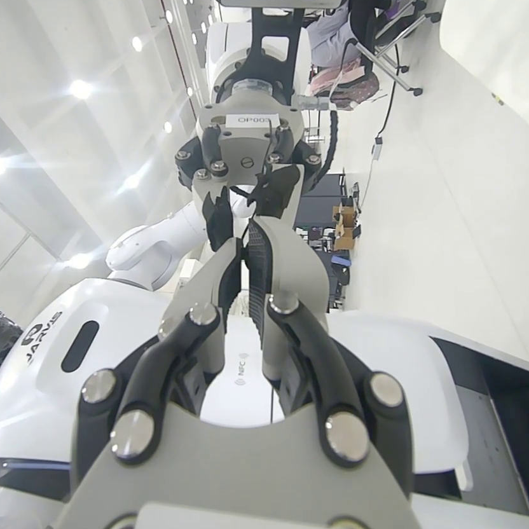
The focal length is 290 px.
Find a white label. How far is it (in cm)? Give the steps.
Location: (235, 119)
Edge pixels: (226, 121), (279, 121)
Size in the image = 279 - 226 = 53 px
Physical size ≈ 3.5 cm
Depth = focal length · physical size / size in the image = 290 · 3.5 / 53 = 19.2 cm
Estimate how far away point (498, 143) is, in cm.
134.5
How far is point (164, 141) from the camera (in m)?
6.081
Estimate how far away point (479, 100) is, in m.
1.489
